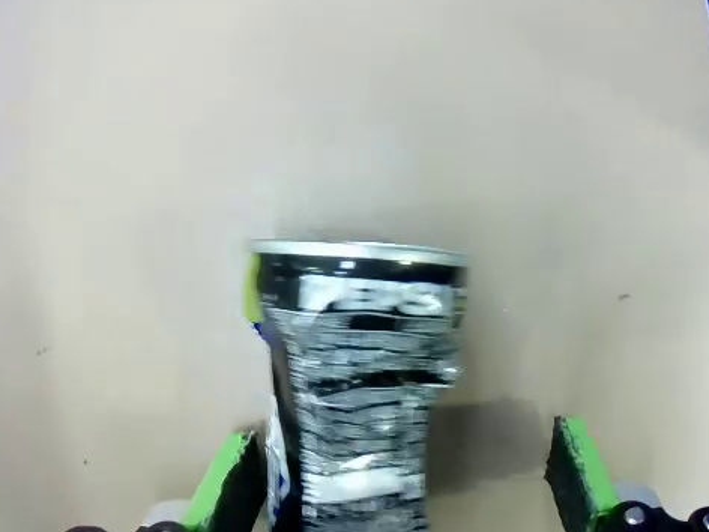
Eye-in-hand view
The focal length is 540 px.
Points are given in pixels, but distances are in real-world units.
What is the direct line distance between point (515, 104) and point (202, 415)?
5.0 in

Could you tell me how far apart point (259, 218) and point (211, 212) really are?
0.6 in

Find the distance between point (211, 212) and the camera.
5.8 in

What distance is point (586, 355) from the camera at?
5.9 in

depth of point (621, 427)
5.9 in

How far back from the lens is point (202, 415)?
5.9 in

